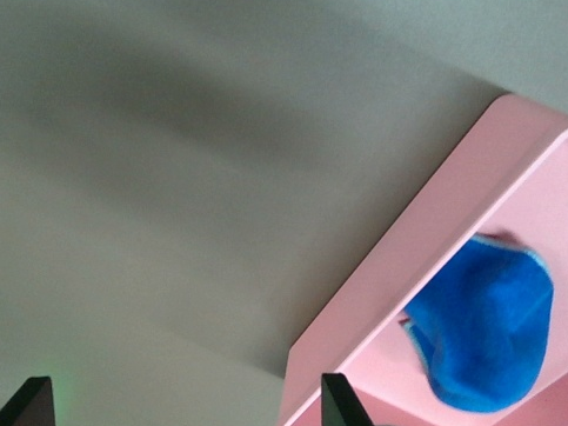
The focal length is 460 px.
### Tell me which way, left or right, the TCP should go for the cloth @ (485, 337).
My answer: right.

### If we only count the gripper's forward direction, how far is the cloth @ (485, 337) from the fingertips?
It's 20 centimeters.

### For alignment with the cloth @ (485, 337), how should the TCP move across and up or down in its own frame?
It's 23 centimeters right and 6 centimeters down.

